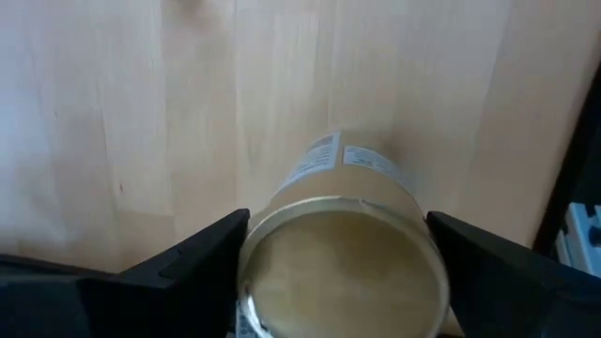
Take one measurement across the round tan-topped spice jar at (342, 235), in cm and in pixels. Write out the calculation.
Actual size ≈ 4.7 cm
Endpoints: (248, 235), (430, 235)
Size in the image = 430 - 248 = 182 px
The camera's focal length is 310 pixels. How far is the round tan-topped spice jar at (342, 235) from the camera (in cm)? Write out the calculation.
Distance from the camera = focal length * actual size / size in the image = 310 * 4.7 / 182 = 8.0 cm
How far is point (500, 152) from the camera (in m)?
0.167
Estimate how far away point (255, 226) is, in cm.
8.1
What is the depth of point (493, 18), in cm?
14.8
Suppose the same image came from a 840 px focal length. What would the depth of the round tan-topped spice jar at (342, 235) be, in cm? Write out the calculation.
Distance from the camera = focal length * actual size / size in the image = 840 * 4.7 / 182 = 21.7 cm
